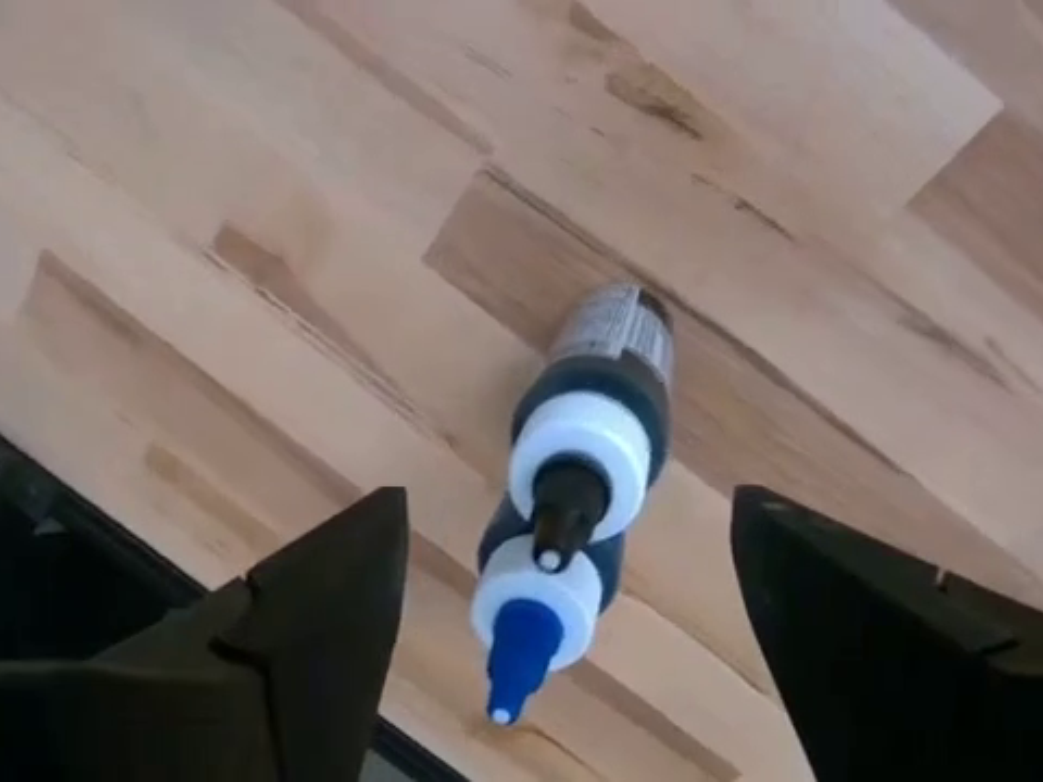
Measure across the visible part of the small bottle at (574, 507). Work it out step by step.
Real size ~ 2.5 cm
Edge pixels: (508, 483), (629, 527)
Size in pixels = sqrt((629 - 508)**2 + (527 - 483)**2) = 129 px
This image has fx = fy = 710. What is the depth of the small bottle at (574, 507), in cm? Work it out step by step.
Distance from the camera = focal length * real size / size in pixels = 710 * 2.5 / 129 = 13.8 cm
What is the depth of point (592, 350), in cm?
15.9
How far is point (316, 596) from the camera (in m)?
0.070
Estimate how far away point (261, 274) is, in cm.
24.1
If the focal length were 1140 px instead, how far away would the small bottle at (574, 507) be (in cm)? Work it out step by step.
Distance from the camera = focal length * real size / size in pixels = 1140 * 2.5 / 129 = 22.1 cm
